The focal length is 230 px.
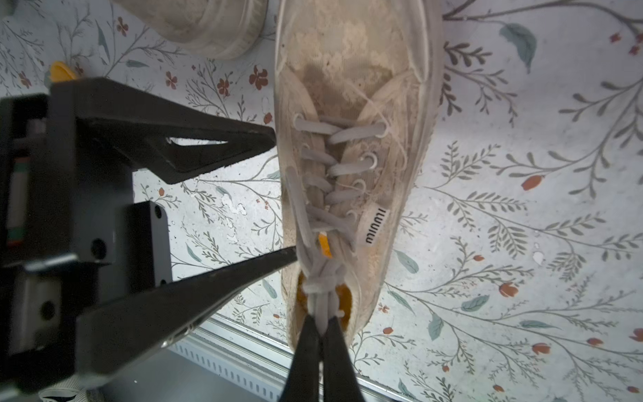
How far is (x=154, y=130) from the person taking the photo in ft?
0.357

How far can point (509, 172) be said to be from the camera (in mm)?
152

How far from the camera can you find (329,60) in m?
0.116

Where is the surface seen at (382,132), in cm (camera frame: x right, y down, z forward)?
(3.1, -3.2, 11.8)

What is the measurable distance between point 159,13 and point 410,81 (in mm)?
138

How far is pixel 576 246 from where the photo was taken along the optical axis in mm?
155

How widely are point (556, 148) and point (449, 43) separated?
0.088 meters

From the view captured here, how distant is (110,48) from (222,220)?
0.187 metres

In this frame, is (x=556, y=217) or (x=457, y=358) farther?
(x=457, y=358)

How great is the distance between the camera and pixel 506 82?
0.136 meters

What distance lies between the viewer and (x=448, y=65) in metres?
0.142

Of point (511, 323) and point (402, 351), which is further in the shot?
point (402, 351)

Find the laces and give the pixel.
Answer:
(323, 282)

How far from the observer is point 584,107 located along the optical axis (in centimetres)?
12.9

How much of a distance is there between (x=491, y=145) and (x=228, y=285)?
0.568 feet

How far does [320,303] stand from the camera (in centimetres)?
9.0

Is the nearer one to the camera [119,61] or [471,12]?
[471,12]

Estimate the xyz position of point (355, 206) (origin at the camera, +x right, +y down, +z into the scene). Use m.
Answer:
(0.018, 0.002, 0.122)
